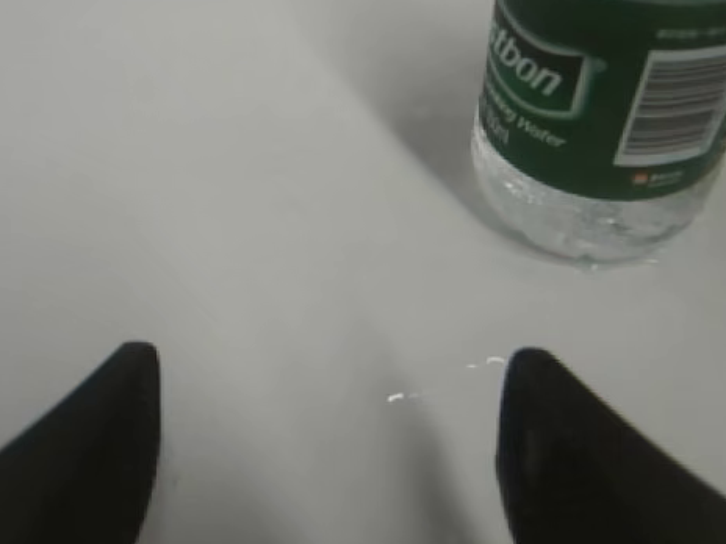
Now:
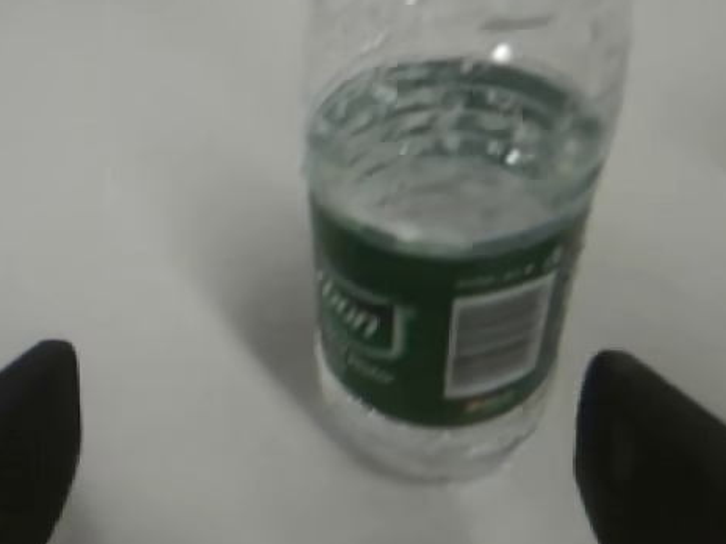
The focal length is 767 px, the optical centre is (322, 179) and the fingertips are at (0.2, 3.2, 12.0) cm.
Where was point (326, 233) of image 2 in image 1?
out of view
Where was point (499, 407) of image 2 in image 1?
[665, 186]
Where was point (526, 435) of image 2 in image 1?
[681, 226]
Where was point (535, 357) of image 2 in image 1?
[712, 138]
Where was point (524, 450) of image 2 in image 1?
[675, 245]
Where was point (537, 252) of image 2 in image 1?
out of view
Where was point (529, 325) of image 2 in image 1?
[718, 96]
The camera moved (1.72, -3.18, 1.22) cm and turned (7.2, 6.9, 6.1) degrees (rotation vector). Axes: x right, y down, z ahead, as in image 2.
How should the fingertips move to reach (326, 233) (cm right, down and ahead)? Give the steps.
Match in image 1: out of view, so can't triangulate
Depth by eye ≈ 14.4 cm
Right of the camera = (x − centre x) × depth / focal length = (326 − 322) × 14.4 / 767 = 0.1 cm
Down from the camera = (y − centre y) × depth / focal length = (233 − 179) × 14.4 / 767 = 1.0 cm
From the fingertips = (right, down, depth) − fingertips = (0.1, 1.0, 14.4) − (0.2, 3.2, 12.0) = (-0.1, -2.2, 2.4) cm
Between the fingers? no
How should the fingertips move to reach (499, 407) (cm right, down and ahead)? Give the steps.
Match in image 1: (665, 186)
Lens distortion: small
With the camera's turn undone = (665, 186) rotated by (-7.2, -6.9, -6.1) degrees = (565, 250)
Parallax in y = 250 − 407 = -157 px
Pixels from centre = 250 − 179 = 71 px
Depth = (focal length × move down − pixels from centre × move ahead) / parallax = (767 × (-3.18) − 71 × 1.22) / (-157) = (-2439.06 − 86.62) / (-157) = -2525.68 / (-157) = 16.1 cm
Right of the camera = (x − centre x) × depth / focal length = (499 − 322) × 16.1 / 767 = 3.7 cm
Down from the camera = (y − centre y) × depth / focal length = (407 − 179) × 16.1 / 767 = 4.8 cm
From the fingertips = (right, down, depth) − fingertips = (3.7, 4.8, 16.1) − (0.2, 3.2, 12.0) = (3.5, 1.6, 4.1) cm
Between the fingers? no
